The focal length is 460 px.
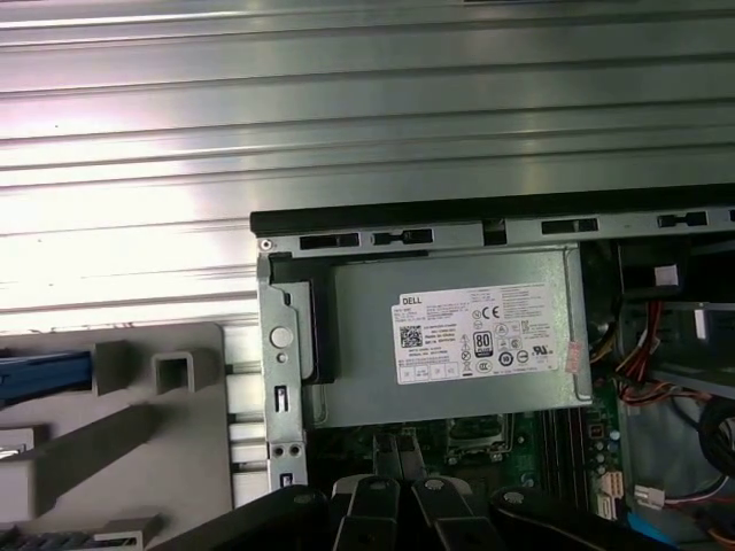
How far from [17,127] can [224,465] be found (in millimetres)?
327

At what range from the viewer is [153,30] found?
38.1cm

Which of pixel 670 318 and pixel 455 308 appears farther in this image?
pixel 670 318

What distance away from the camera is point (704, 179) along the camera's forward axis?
1.275 ft

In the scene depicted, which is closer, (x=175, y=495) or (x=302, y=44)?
(x=175, y=495)

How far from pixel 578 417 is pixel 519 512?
285 mm

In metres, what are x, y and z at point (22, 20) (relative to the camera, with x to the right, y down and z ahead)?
(-0.290, -0.220, 0.379)

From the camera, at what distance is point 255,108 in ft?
1.247

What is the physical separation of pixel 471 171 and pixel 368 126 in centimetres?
9.5

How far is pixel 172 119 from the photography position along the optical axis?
0.378 meters

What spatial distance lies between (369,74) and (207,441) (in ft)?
1.087

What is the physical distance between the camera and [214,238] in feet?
1.227

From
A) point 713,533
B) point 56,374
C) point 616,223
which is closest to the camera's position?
point 616,223

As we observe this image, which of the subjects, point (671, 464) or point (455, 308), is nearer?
point (455, 308)

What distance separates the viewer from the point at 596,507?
349mm

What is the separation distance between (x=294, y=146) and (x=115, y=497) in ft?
1.040

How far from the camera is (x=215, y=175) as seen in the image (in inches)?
14.83

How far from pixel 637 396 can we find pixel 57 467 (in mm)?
387

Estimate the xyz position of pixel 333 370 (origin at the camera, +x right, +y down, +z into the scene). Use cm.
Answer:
(-1.6, 4.1, 20.8)

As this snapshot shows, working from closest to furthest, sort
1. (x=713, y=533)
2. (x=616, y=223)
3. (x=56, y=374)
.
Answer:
(x=616, y=223) < (x=56, y=374) < (x=713, y=533)

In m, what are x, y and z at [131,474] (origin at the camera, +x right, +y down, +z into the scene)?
(-0.187, 0.153, 0.357)

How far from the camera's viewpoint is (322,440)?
347 mm

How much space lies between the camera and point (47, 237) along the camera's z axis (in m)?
0.371
